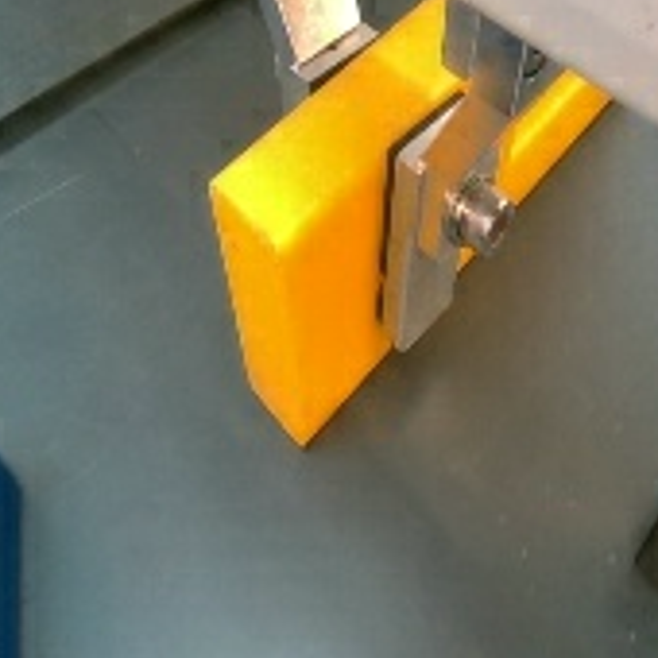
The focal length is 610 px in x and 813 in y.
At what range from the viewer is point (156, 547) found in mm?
136

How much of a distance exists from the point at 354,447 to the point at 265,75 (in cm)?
12.4

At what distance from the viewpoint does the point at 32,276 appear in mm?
184

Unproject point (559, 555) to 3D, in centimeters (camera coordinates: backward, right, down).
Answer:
(-12.7, 5.0, 3.7)

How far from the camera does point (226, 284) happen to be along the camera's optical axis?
0.576ft

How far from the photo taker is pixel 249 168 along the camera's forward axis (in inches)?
4.79

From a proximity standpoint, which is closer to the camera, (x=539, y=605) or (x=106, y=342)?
(x=539, y=605)

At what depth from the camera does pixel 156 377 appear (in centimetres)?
16.1

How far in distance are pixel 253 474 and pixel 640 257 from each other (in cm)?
11.4

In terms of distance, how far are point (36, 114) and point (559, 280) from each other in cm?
18.1

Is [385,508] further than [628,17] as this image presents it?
Yes

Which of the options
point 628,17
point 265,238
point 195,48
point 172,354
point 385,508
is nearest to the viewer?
point 628,17

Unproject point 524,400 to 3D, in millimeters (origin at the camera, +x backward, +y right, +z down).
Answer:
(-148, 48, 13)

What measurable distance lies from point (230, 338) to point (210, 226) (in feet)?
0.117

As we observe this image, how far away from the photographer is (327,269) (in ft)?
0.411

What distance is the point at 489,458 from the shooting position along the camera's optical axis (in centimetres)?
14.0

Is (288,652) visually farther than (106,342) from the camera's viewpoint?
No

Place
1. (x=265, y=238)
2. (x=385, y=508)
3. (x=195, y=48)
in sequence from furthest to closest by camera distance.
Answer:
(x=195, y=48), (x=385, y=508), (x=265, y=238)

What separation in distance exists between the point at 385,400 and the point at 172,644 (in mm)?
65

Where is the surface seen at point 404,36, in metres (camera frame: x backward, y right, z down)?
(-0.140, 0.017, -0.049)

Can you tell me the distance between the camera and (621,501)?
0.132 m

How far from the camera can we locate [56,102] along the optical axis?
0.728 ft

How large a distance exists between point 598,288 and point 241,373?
97 mm
